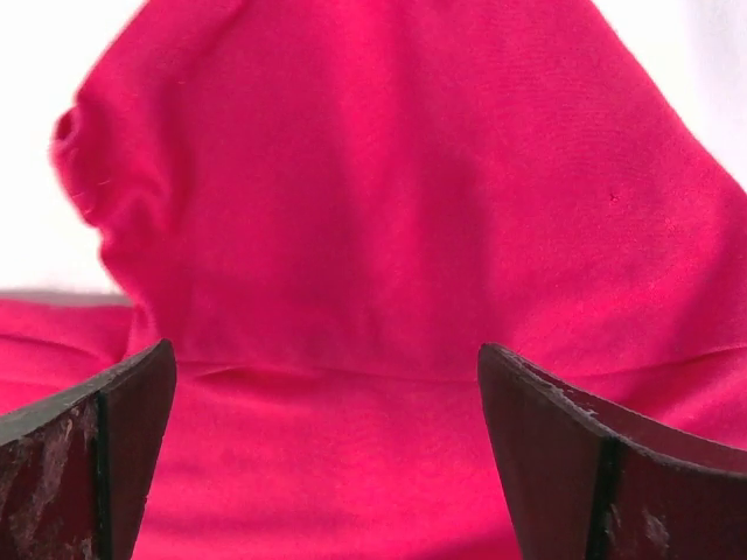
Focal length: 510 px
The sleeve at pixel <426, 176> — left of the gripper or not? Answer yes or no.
No.
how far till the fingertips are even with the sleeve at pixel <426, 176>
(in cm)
4.4
